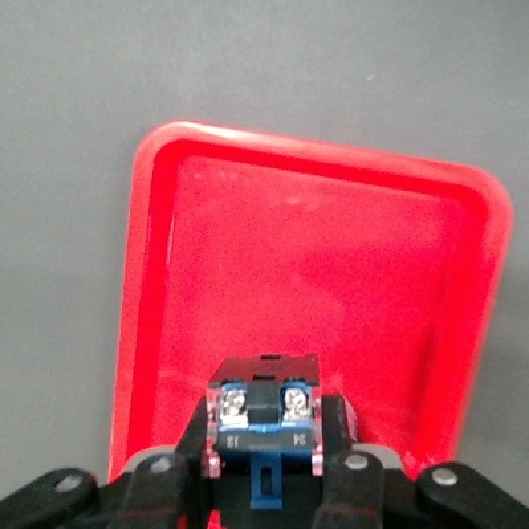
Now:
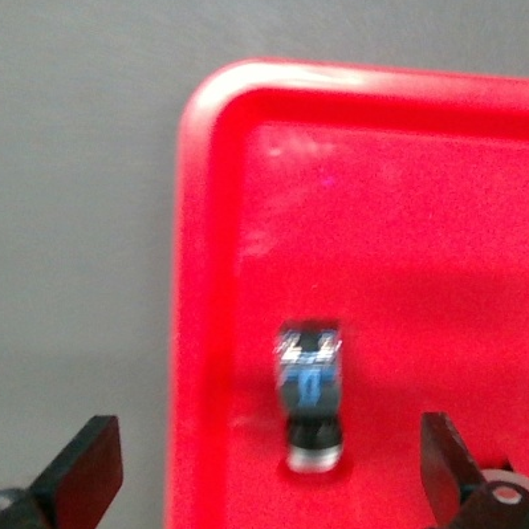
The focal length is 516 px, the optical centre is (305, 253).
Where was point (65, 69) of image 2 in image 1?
[62, 110]
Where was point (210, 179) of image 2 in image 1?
[151, 194]
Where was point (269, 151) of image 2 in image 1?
[195, 175]
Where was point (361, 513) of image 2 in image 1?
hidden
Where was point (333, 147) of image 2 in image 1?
[237, 176]
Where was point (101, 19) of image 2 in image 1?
[88, 79]
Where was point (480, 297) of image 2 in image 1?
[330, 282]
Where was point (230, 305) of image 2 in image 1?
[164, 275]
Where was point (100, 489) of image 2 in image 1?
on the gripper
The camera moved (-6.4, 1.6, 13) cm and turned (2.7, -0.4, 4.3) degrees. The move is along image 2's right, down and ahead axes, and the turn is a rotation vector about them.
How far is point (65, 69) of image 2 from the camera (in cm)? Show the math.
Match in image 1: (62, 110)
Lens distortion: small
Corrected for the turn = (62, 110) rotated by (-2.7, 0.4, -4.3) degrees = (60, 154)
Disparity in y = 154 − 69 = 85 px
Pixels from centre = 154 − 253 = -99 px
Depth = (focal length × move down − pixels from centre × move ahead) ÷ disparity = (516 × 1.6 − (-99) × 13) ÷ 85 = (825.6 − (-1287)) ÷ 85 = 2112.6 ÷ 85 = 24.9 cm
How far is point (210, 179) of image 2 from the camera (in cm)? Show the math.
Match in image 1: (151, 194)
Lens distortion: small
Corrected for the turn = (151, 194) rotated by (-2.7, 0.4, -4.3) degrees = (152, 230)
Disparity in x = 152 − 210 = -58 px
Pixels from centre = 152 − 305 = -153 px
Depth = (focal length × move right − pixels from centre × move ahead) ÷ disparity = (516 × (-6.4) − (-153) × 13) ÷ (-58) = (-3302.4 − (-1989)) ÷ (-58) = -1313.4 ÷ (-58) = 22.6 cm
